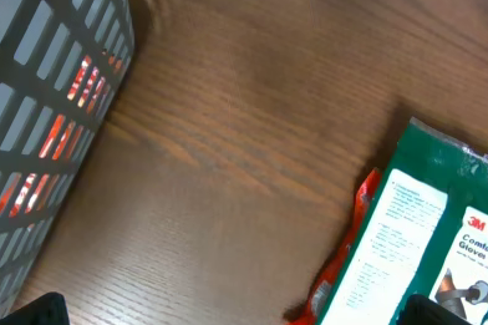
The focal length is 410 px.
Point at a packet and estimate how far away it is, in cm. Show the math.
Location: (458, 208)
Edges: (349, 258), (482, 322)
Span in pixels = √((482 − 349)² + (322 − 258)²) = 148 px
Physical span ≈ 12.4 cm
Distance from the camera = focal length × physical span ÷ span in pixels = 410 × 12.4 ÷ 148 = 34.4 cm
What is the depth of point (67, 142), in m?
0.26
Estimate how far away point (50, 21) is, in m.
0.17
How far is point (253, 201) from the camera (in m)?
0.37
